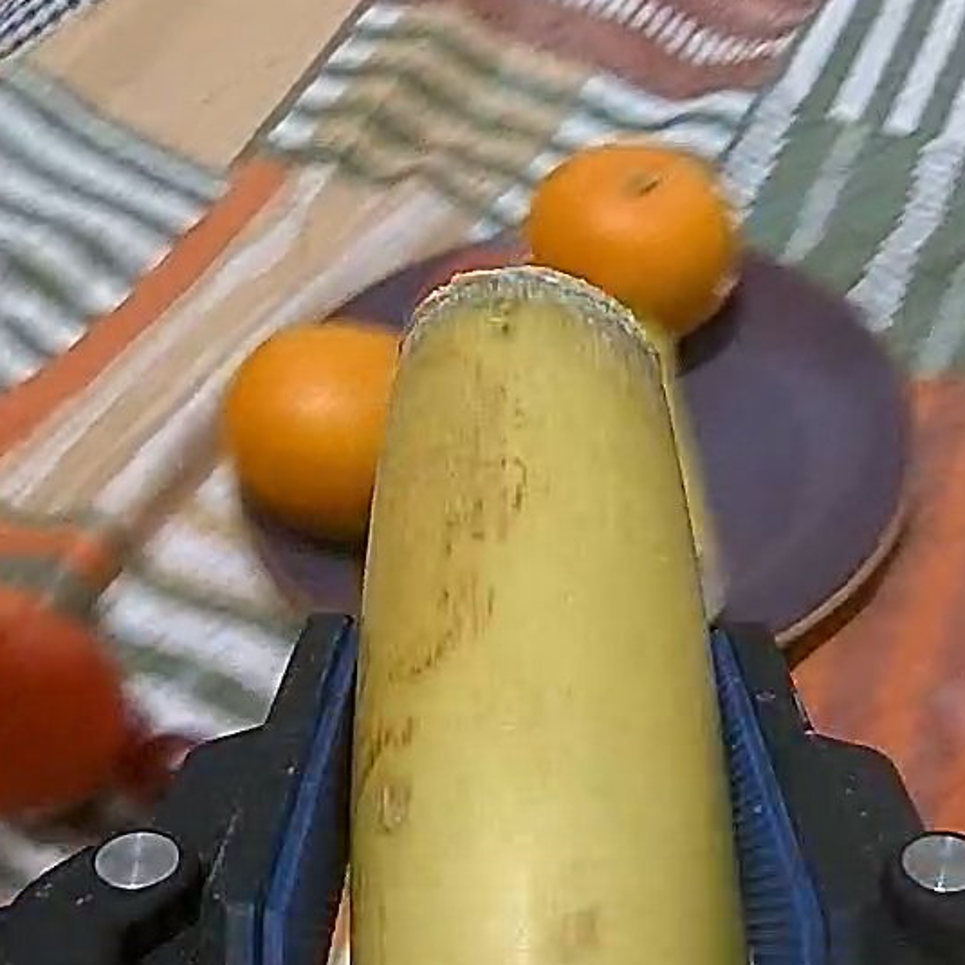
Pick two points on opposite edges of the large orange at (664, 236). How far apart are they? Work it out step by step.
Real span: about 6.4 cm
Edges: (549, 174), (735, 274)
Span in pixels = sqrt((735 - 549)^2 + (274 - 174)^2) = 211 px
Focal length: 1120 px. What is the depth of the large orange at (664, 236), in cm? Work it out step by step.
Depth = focal length * real span / span in pixels = 1120 * 6.4 / 211 = 34.0 cm
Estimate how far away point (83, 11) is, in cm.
46.8
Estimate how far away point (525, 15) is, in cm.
47.2
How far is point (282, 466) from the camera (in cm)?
27.8
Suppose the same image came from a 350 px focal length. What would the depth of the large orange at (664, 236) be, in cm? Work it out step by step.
Depth = focal length * real span / span in pixels = 350 * 6.4 / 211 = 10.6 cm
